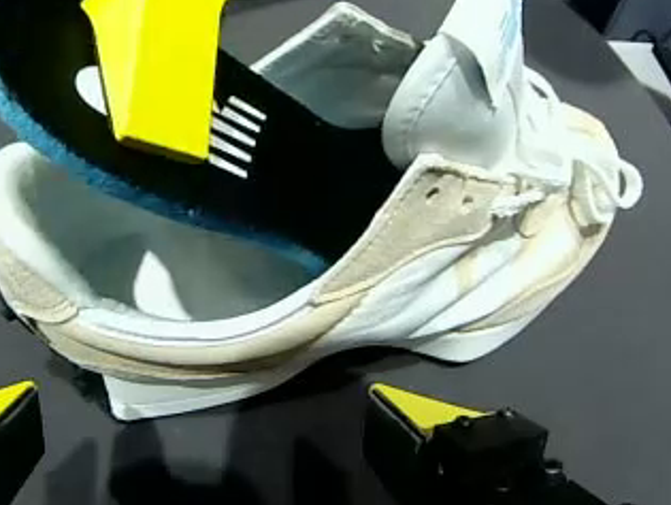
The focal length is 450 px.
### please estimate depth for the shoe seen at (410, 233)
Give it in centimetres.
11.2 centimetres

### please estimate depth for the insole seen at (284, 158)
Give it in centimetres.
11.2 centimetres

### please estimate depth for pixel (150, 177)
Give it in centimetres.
7.6 centimetres

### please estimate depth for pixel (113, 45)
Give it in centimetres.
6.9 centimetres

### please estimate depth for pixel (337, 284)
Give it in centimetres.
11.3 centimetres

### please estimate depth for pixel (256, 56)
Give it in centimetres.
27.0 centimetres

